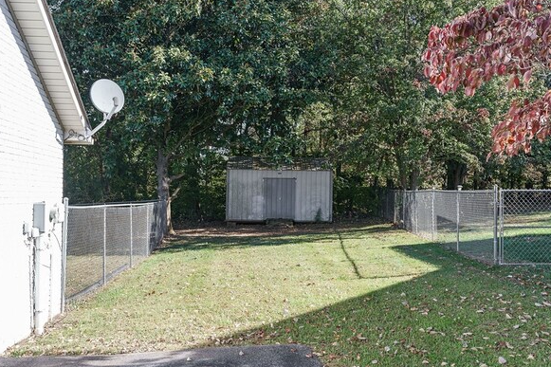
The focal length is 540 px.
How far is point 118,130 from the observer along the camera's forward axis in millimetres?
17046

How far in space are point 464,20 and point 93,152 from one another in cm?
1891

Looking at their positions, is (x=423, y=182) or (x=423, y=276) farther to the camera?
(x=423, y=182)

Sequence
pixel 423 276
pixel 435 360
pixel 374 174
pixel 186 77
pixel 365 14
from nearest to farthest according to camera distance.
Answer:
1. pixel 435 360
2. pixel 423 276
3. pixel 186 77
4. pixel 365 14
5. pixel 374 174

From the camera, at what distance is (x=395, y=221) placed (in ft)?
69.7

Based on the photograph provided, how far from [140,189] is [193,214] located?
2.63 m

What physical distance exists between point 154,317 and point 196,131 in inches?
489

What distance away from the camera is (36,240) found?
6.49 meters

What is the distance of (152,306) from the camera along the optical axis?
7756 mm

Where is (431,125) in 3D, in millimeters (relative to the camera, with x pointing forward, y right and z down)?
(18877, 5446, -2014)

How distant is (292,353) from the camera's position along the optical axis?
5.35m

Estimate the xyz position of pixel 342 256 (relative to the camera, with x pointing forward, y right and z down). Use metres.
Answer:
(12.80, 1.58, 1.72)

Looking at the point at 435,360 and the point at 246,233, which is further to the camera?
the point at 246,233

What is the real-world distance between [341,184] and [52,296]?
19.5 m

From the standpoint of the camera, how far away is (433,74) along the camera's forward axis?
3897 millimetres

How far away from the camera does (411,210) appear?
18.5m

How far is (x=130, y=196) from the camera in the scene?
79.3ft

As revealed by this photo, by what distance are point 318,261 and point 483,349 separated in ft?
22.6

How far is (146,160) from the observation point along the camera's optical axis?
22135 mm

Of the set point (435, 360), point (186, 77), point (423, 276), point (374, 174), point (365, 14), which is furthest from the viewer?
point (374, 174)

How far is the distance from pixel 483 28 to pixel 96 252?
7.32 metres

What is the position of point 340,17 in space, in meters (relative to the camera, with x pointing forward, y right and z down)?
(18.58, 2.25, -5.70)
